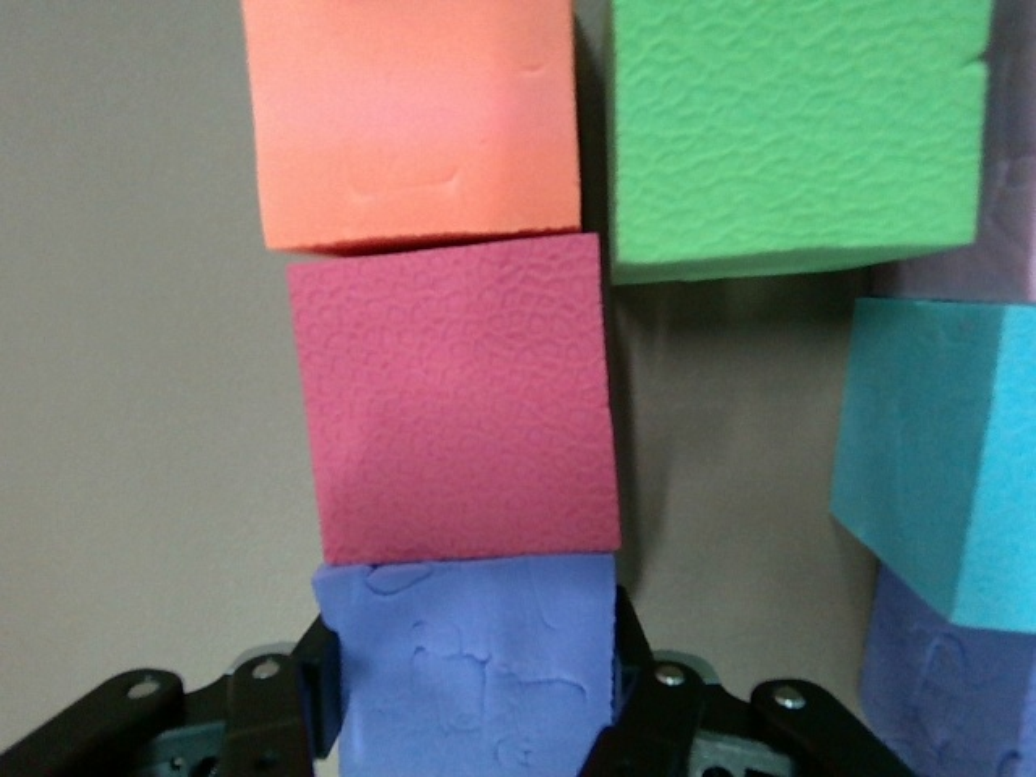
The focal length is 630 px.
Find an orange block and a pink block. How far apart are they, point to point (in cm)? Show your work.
Orange block: pixel (415, 122), depth: about 11.0 cm
Pink block: pixel (455, 379), depth: about 11.4 cm
Offset across the image: about 4.6 cm
Depth offset = 11.4 - 11.0 = 0.4 cm
Straight-line distance = sqrt(offset across the image^2 + depth offset^2) = sqrt(4.6^2 + 0.4^2) = 4.6 cm
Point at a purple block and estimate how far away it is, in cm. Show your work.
Location: (476, 662)
Edges: (343, 673), (610, 664)
Span in pixels = sqrt((610 - 343)^2 + (673 - 664)^2) = 267 px
True span: about 5.3 cm
Distance = focal length * true span / span in pixels = 630 * 5.3 / 267 = 12.5 cm
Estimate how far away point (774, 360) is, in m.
0.168
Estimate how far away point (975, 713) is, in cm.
13.2
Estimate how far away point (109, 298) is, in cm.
18.3
